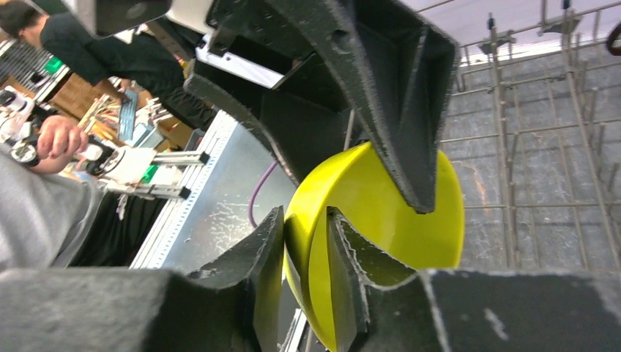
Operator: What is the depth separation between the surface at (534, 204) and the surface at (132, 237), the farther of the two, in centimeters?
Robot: 57.5 centimeters
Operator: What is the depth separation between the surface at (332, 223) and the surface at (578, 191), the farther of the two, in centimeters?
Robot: 26.1 centimeters
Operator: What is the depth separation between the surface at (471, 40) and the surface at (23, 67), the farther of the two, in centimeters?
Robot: 261.3 centimeters
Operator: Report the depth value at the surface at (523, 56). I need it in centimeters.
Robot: 50.1 centimeters
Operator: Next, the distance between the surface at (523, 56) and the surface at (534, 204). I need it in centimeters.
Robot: 25.9 centimeters
